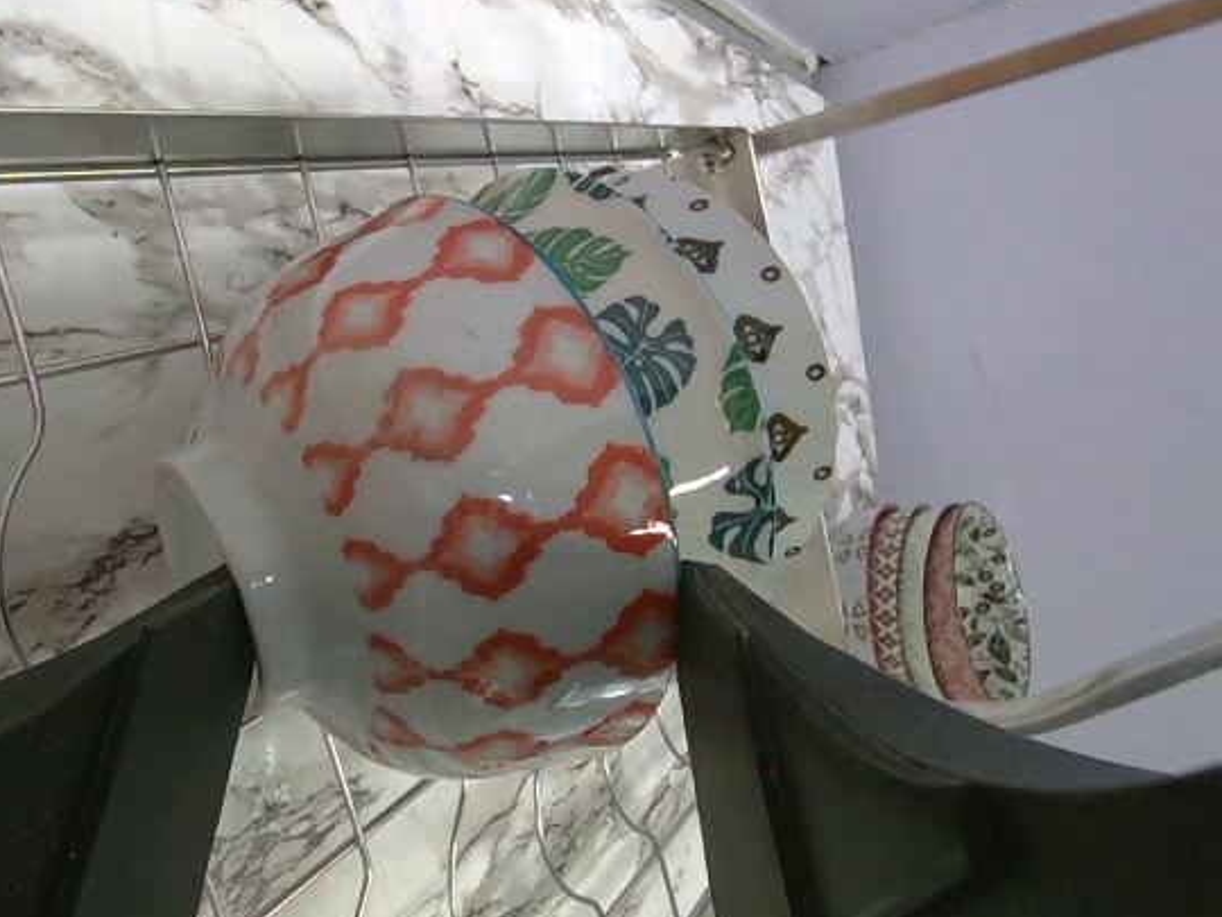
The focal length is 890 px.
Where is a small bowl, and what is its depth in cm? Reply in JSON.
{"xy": [419, 478], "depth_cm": 12.4}
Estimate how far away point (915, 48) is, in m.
0.69
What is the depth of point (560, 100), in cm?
39.2
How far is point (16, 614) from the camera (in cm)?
19.9
